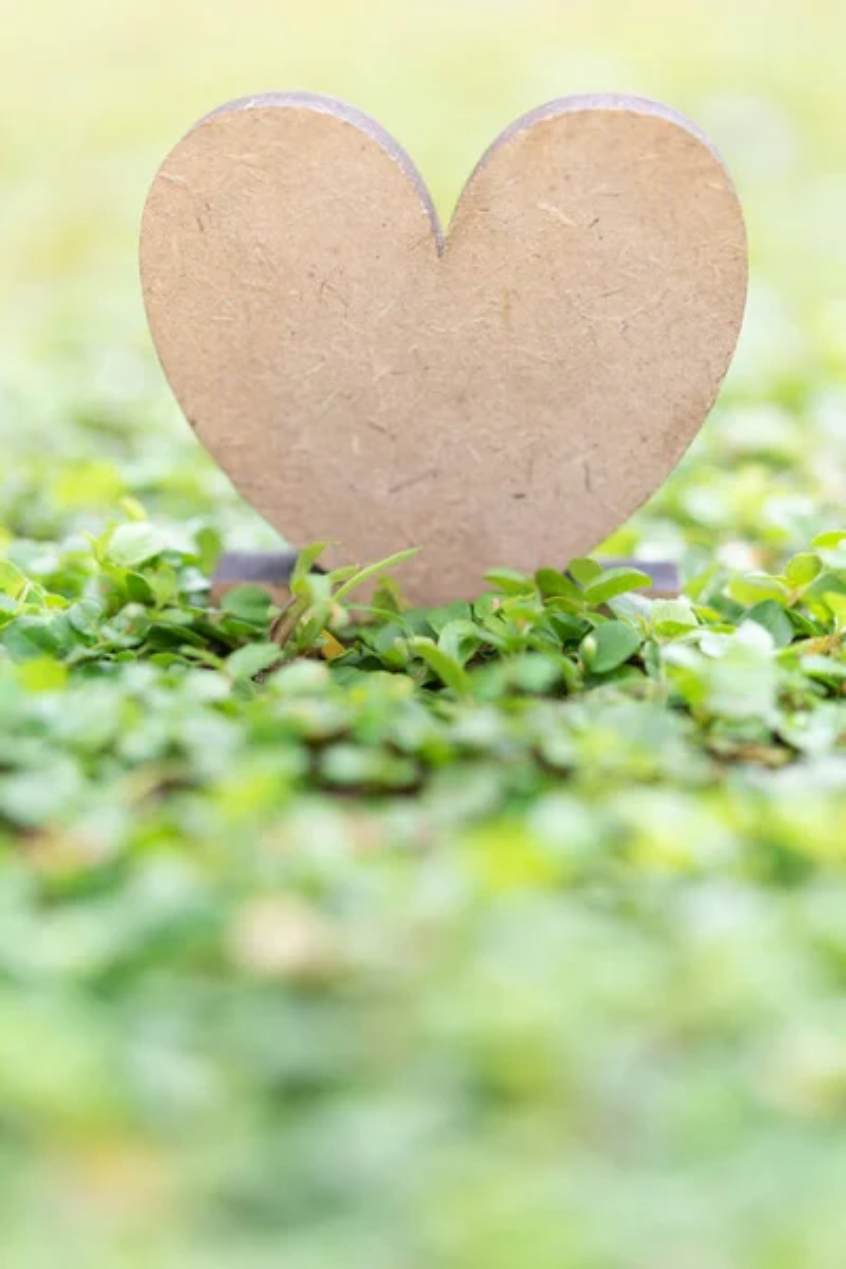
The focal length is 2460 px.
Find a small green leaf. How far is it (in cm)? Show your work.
Pixel: (375, 572)
Opposite edges: (333, 597), (417, 546)
Span in the image = √((417 − 333)² + (597 − 546)²) = 98 px
Physical span ≈ 1.6 cm
Depth = focal length × physical span ÷ span in the image = 2460 × 1.6 ÷ 98 = 40.2 cm
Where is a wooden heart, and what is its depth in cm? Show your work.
Pixel: (447, 326)
Opposite edges: (151, 318), (739, 330)
Span in the image = √((739 − 151)² + (330 − 318)²) = 588 px
Physical span ≈ 10.3 cm
Depth = focal length × physical span ÷ span in the image = 2460 × 10.3 ÷ 588 = 43.1 cm
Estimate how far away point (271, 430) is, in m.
0.441
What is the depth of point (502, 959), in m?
0.309
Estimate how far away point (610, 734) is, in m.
0.364
